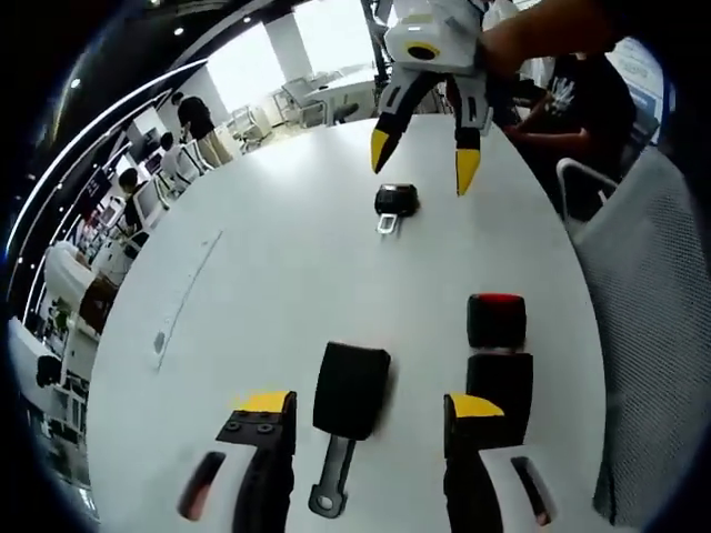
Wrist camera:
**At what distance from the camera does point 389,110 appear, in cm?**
19.1

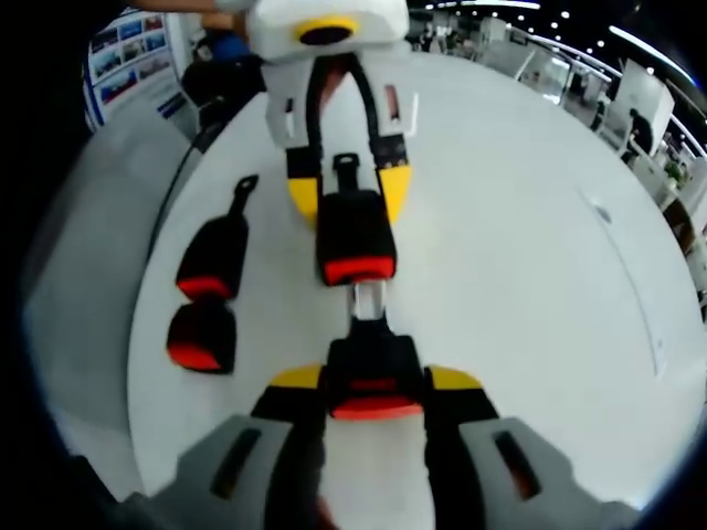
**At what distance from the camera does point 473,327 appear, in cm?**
14.0

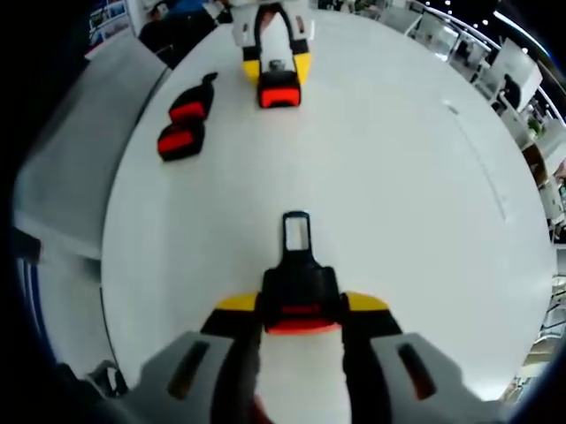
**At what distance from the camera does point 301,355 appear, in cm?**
11.2

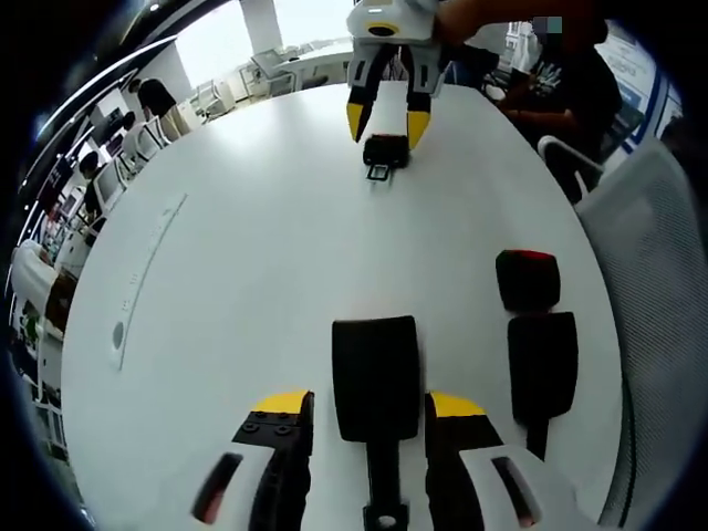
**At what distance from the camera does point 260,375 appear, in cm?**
14.6

